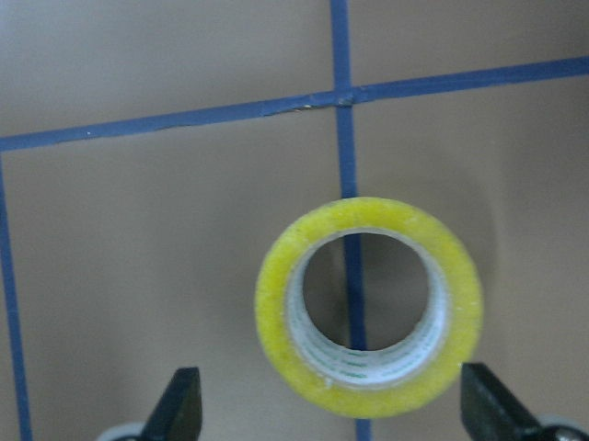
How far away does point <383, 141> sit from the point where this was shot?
Roughly 24.7 centimeters from the viewpoint.

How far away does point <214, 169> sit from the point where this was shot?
Roughly 26.2 centimeters from the viewpoint.

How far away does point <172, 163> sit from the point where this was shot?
Roughly 26.5 centimeters from the viewpoint.

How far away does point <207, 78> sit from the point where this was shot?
Roughly 26.0 centimeters from the viewpoint.

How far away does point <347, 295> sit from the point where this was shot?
Roughly 25.5 centimeters from the viewpoint.

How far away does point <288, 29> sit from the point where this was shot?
Roughly 25.1 centimeters from the viewpoint.

